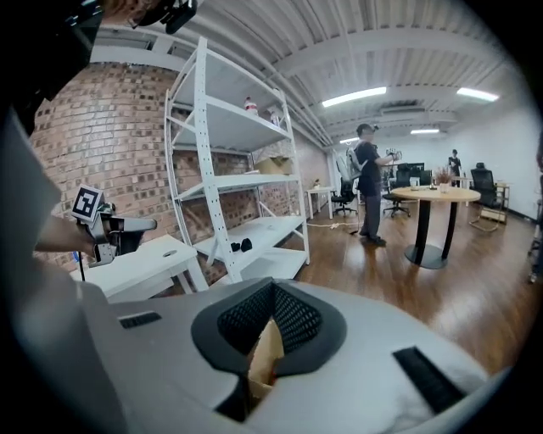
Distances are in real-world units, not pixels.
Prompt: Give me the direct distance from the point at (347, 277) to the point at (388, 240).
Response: 3.4ft

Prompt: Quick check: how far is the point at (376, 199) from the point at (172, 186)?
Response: 6.9ft

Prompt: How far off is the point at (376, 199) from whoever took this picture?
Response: 4.3ft

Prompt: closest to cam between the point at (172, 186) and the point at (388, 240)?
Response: the point at (172, 186)

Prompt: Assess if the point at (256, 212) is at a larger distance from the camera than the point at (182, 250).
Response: yep

